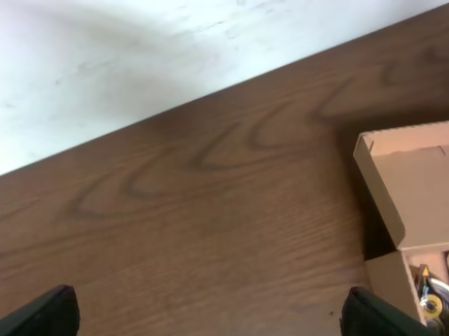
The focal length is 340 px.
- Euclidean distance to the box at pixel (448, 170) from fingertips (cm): 43.8
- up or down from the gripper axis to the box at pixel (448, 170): down
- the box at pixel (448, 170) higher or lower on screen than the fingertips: higher
